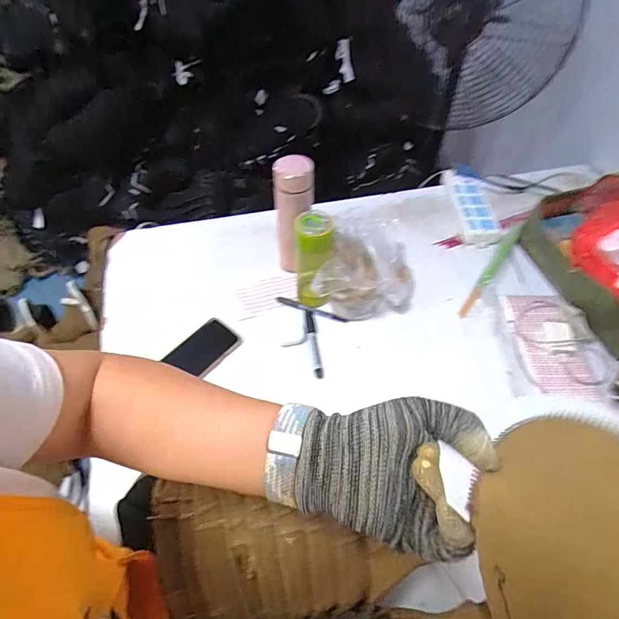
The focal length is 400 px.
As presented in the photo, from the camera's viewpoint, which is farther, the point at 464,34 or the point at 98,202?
the point at 98,202

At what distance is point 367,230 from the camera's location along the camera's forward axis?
77.8 cm

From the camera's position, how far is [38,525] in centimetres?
23.1

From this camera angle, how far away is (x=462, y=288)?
829 mm

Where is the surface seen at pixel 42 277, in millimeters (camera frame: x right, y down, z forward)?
(-1297, -154, 1966)

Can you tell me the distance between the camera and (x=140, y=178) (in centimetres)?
156.9

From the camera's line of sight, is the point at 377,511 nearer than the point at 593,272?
Yes

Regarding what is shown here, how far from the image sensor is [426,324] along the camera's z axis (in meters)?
0.769

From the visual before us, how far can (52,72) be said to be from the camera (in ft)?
5.259

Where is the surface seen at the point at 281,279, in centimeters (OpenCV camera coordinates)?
(-5.8, -6.1, 83.8)

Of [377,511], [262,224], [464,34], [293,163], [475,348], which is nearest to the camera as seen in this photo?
[377,511]

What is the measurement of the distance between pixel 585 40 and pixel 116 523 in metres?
1.382

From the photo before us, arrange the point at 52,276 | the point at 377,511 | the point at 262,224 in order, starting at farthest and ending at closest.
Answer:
1. the point at 52,276
2. the point at 262,224
3. the point at 377,511

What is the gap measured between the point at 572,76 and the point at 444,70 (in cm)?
33.7

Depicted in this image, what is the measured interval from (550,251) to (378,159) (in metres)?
1.114

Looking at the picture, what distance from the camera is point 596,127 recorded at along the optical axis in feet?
3.925

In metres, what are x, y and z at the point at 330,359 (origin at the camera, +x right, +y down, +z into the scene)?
(0.038, 0.091, 0.737)

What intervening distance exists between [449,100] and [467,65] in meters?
0.164

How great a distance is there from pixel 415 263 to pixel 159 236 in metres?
0.566

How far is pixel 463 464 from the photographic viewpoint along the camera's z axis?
0.232 meters

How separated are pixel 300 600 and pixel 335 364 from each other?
393 mm

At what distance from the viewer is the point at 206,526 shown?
416 mm

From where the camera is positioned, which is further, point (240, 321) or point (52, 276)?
point (52, 276)
